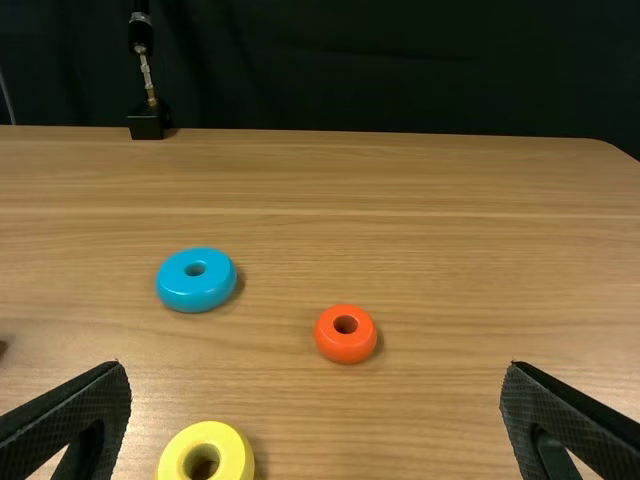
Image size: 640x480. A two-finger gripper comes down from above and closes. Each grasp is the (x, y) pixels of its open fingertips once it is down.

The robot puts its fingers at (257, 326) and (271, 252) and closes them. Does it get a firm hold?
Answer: No

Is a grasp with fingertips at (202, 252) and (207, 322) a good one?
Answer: Yes

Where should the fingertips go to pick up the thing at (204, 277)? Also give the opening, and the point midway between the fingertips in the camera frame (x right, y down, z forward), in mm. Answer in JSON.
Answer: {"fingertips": [[144, 297], [249, 274]], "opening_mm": 84, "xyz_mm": [-94, 36, 316]}

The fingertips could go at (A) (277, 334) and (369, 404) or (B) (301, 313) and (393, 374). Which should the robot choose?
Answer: B

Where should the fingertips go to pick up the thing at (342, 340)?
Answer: [[300, 335], [389, 347]]

